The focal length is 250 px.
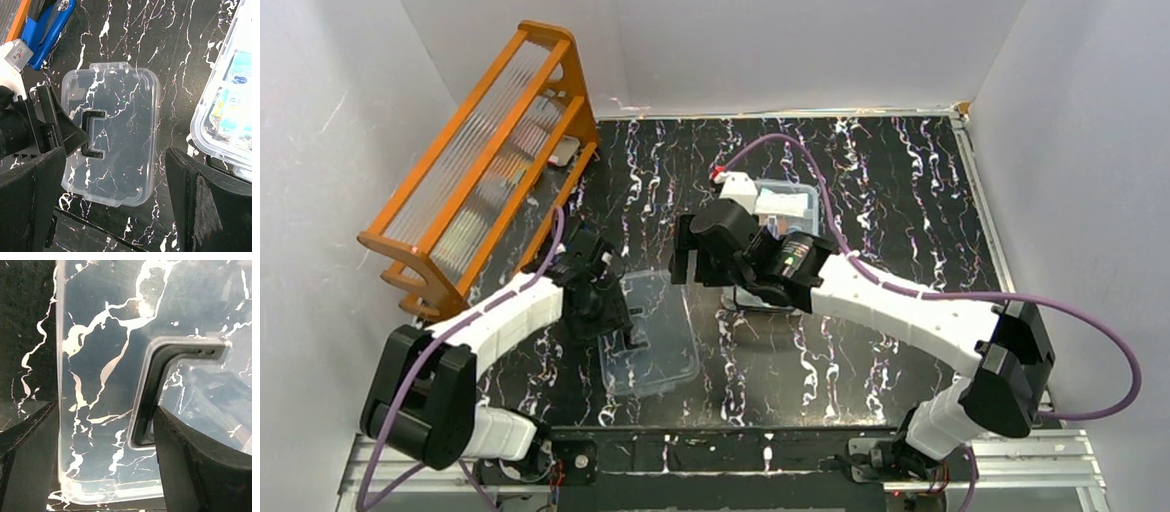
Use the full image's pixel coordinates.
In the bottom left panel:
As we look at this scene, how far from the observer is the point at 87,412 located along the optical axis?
16.8cm

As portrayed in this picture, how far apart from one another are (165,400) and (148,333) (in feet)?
0.184

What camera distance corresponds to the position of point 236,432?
22.1 centimetres

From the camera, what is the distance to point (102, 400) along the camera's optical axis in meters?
0.164

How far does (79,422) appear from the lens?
172 millimetres

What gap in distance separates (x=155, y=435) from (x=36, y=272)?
0.103 meters

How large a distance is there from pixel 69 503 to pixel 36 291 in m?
0.202

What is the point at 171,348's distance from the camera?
5.91 inches

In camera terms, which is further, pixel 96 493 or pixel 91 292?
pixel 96 493

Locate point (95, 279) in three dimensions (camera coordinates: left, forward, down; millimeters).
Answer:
(14, 116, -51)

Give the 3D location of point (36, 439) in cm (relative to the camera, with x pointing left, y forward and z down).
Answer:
(3.7, 9.9, 2.2)

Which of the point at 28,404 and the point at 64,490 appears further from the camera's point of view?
the point at 64,490

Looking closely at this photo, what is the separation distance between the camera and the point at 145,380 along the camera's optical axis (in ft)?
0.531

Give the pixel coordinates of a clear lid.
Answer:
(102, 306)

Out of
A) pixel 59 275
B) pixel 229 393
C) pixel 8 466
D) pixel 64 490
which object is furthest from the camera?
pixel 64 490

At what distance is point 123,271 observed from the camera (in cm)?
11.6

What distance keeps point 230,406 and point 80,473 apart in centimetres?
13.4

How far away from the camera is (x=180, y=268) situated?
0.122 meters
